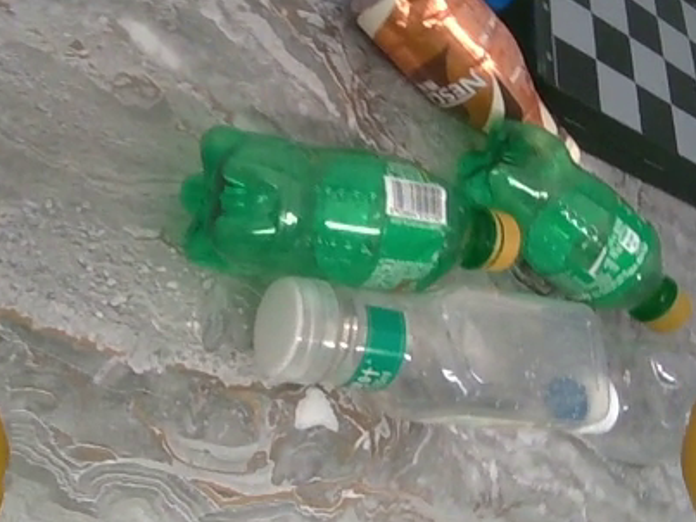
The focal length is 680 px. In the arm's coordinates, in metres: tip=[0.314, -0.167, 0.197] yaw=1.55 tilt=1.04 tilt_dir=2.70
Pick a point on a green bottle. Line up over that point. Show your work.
Green bottle: at (323, 222)
Spot straight below the gripper: (43, 483)
Error right in the image ≈ 0.074 m
Error up in the image ≈ 0.093 m
Image right, in the arm's axes = (cos(yaw), sin(yaw)) = (cos(1.55), sin(1.55)) = (0.021, 1.000)
Image up, in the arm's axes = (-sin(yaw), cos(yaw)) = (-1.000, 0.021)
Move = error right × image right + error up × image up = 0.074 × (0.021, 1.000) + 0.093 × (-1.000, 0.021) = (-0.091, 0.076) m
Goal = tip + move = (0.314, -0.167) + (-0.091, 0.076) = (0.223, -0.091) m
Length of the move = √((-0.091)² + 0.076²) = 0.119 m
Lined up before the move (within 0.02 m)? 0.119 ≥ 0.02, so no
